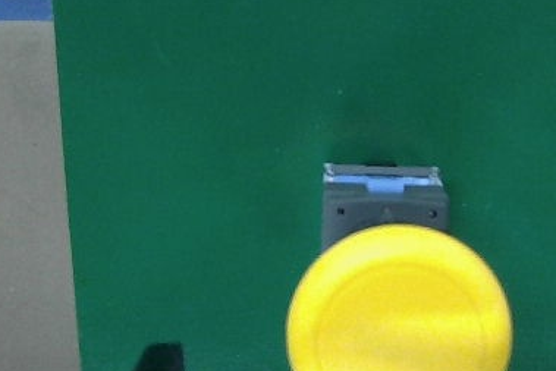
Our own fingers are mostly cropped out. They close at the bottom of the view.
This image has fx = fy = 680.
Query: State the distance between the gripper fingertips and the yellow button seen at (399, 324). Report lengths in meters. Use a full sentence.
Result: Measured from the fingertips, the yellow button seen at (399, 324) is 0.021 m away.
